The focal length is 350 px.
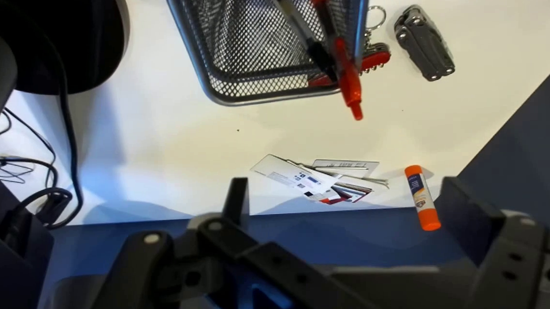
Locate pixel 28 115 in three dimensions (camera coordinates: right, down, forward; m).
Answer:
(-0.298, -0.047, 0.430)

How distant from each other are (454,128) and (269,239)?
388 millimetres

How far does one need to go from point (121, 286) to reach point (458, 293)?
0.271 ft

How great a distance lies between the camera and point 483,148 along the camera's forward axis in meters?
0.568

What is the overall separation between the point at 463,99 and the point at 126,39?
404mm

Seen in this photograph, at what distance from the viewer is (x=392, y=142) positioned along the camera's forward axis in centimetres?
53.0

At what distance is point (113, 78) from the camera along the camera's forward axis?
1.279 feet

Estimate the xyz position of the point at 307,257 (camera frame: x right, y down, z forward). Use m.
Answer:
(0.062, 0.197, 0.679)

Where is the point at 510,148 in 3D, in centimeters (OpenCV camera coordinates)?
(54.7, -1.4, 82.0)

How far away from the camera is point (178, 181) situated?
582mm

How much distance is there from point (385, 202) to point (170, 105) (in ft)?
1.548

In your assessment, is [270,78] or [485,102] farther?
[485,102]

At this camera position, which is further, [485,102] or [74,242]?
[74,242]

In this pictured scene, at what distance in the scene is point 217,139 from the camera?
0.494m

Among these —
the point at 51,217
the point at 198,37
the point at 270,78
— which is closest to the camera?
the point at 198,37

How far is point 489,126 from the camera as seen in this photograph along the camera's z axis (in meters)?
0.506

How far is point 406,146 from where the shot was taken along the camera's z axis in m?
0.542

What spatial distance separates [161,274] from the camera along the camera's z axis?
0.098m

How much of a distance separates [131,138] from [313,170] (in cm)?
28.1

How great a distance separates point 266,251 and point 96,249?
678 mm

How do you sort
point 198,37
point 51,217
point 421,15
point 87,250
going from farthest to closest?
point 87,250
point 51,217
point 421,15
point 198,37

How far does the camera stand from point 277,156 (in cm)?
54.0

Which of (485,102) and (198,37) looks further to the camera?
(485,102)
